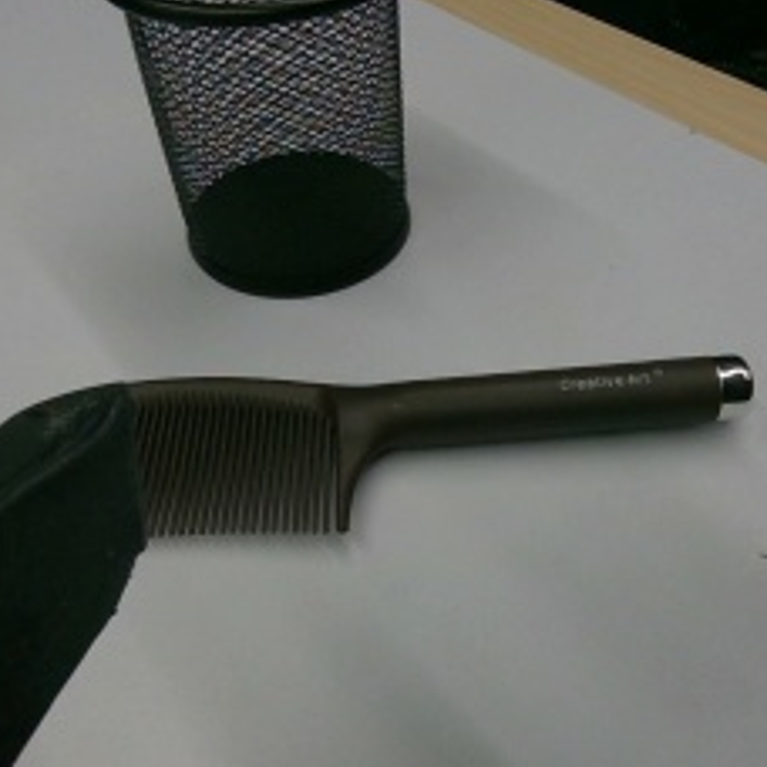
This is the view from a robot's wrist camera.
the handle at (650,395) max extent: 11.2 centimeters
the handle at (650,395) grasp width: 1.8 centimeters
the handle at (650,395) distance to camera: 19.8 centimeters
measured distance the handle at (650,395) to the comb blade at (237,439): 11.3 centimeters
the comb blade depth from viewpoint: 20.1 centimeters
